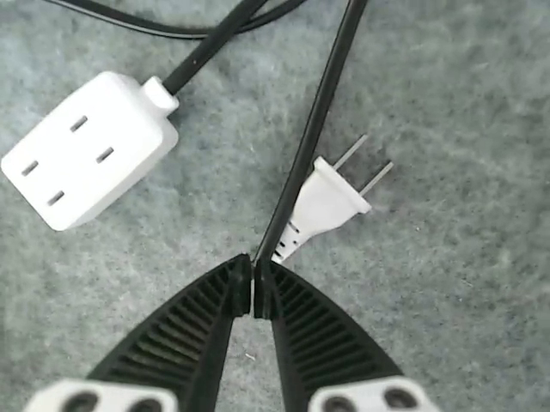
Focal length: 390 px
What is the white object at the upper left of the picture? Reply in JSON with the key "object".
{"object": "white outlet block"}
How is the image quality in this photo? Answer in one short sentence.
The photo is evenly lit but slightly soft and grainy.
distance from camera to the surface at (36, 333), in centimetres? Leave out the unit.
15.7
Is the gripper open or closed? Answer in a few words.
Closed, fingertips nearly together.
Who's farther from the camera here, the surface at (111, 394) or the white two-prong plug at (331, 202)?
white two-prong plug at (331, 202)
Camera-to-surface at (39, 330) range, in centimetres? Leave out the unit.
15.7
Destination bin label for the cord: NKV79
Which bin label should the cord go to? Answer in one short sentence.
The cord should go to the bin labelled NKV79.
